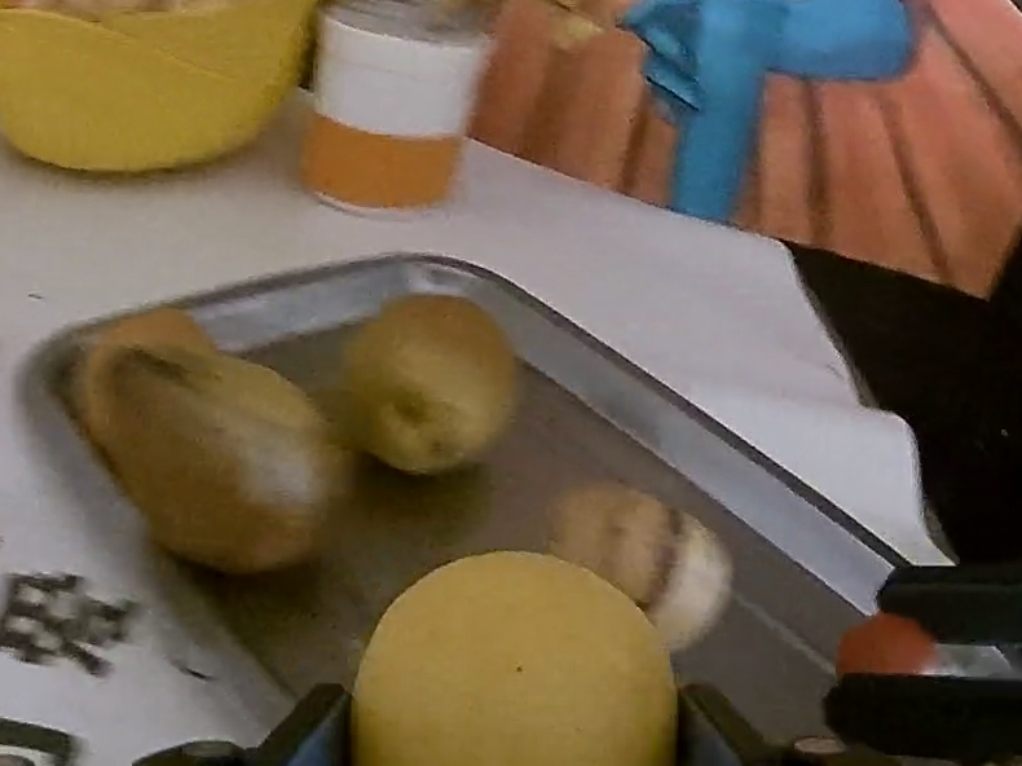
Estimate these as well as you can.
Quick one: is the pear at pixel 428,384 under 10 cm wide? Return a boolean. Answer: true
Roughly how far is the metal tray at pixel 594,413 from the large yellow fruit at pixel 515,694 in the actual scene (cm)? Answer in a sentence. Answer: My estimate is 22.4 cm.
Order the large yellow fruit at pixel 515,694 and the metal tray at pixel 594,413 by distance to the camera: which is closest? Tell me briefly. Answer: The large yellow fruit, it seems.
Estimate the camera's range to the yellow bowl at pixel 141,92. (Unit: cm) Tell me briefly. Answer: 37.8 cm or so.
